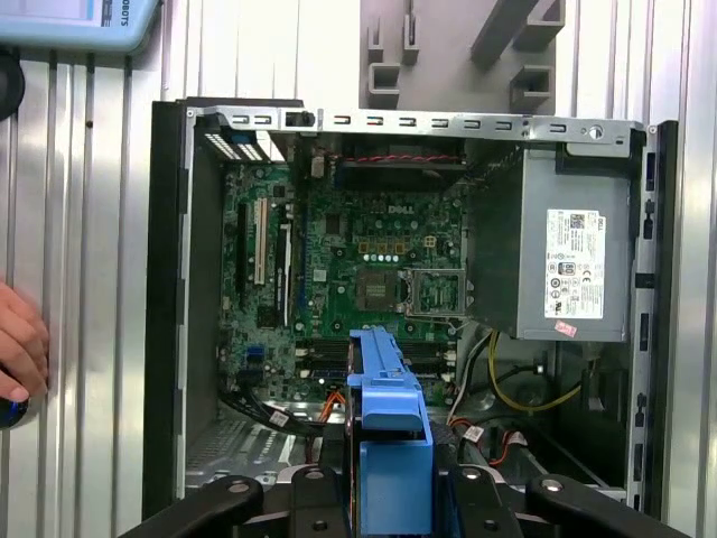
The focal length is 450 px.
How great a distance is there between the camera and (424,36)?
18.36 inches

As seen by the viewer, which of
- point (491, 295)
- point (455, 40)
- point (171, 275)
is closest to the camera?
point (171, 275)

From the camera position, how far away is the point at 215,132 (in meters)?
0.32

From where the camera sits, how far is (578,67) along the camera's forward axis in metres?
0.48

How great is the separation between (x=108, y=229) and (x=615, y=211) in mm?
480

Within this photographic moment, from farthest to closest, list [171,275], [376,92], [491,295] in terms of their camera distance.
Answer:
[376,92] → [491,295] → [171,275]

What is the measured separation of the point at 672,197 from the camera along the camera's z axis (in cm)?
30.3

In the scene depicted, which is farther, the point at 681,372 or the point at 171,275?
the point at 681,372

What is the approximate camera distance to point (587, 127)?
30.4 centimetres

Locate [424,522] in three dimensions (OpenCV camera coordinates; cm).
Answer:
(1.9, 7.1, 12.5)

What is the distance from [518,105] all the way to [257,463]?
0.42 m

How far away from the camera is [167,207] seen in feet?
0.98

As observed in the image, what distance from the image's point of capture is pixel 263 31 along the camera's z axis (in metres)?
0.47

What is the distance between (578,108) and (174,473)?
51.4 centimetres

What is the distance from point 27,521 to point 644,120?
79.5cm

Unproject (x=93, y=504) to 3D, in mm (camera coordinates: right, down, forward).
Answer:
(-284, 250, 476)

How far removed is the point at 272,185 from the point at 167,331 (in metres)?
0.21

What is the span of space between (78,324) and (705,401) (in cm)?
68.5

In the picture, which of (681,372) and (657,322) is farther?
(681,372)

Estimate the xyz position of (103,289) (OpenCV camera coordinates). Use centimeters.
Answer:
(-27.1, 1.7, 47.5)

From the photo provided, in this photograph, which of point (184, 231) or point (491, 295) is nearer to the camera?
point (184, 231)

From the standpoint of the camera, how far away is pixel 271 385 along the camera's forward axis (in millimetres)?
456

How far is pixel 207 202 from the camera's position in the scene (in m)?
0.39
